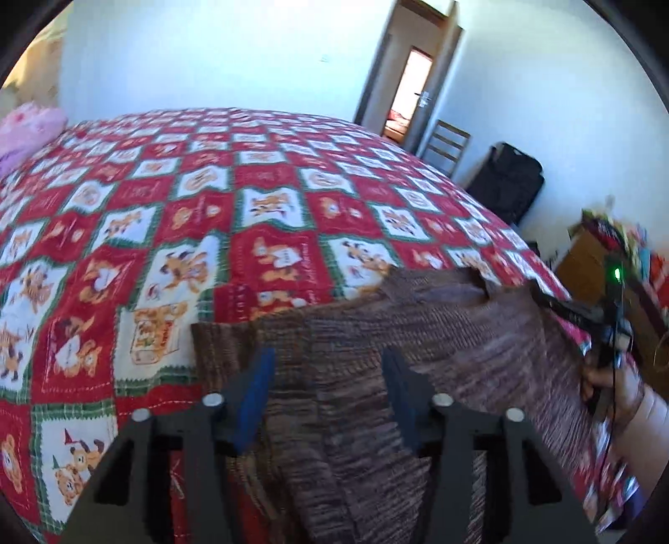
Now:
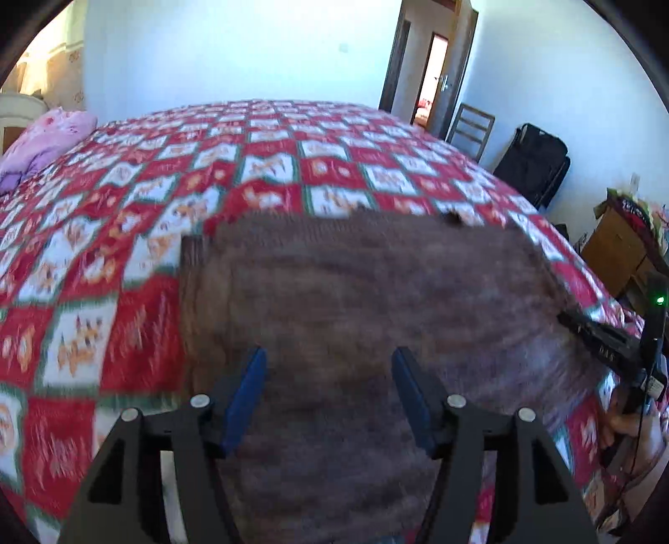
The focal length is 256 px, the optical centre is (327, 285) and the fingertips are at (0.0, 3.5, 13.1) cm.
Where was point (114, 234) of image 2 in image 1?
[86, 296]
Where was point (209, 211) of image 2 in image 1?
[211, 272]
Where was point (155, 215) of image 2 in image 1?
[137, 269]
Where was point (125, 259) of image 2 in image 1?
[109, 344]
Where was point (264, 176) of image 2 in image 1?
[273, 220]
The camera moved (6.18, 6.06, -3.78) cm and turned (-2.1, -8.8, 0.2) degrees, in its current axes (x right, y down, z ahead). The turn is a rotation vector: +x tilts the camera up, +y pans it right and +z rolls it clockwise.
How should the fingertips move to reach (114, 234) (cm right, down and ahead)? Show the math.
In image 1: (86, 296)
Lens distortion: too large to triangulate
Estimated depth ≈ 20.8 cm
Right of the camera ≈ -23.8 cm
Down from the camera ≈ -5.7 cm
From the fingertips = (right, down, depth) - fingertips = (-23.8, -5.7, 20.8) - (0.0, 3.5, 13.1) = (-23.8, -9.2, 7.7) cm
Between the fingers? no
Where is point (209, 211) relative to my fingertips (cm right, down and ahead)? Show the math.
In image 1: (211, 272)
Lens distortion: too large to triangulate
Estimated depth ≈ 24.0 cm
Right of the camera ≈ -12.3 cm
Down from the camera ≈ -7.7 cm
From the fingertips = (right, down, depth) - fingertips = (-12.3, -7.7, 24.0) - (0.0, 3.5, 13.1) = (-12.3, -11.2, 10.9) cm
Between the fingers? no
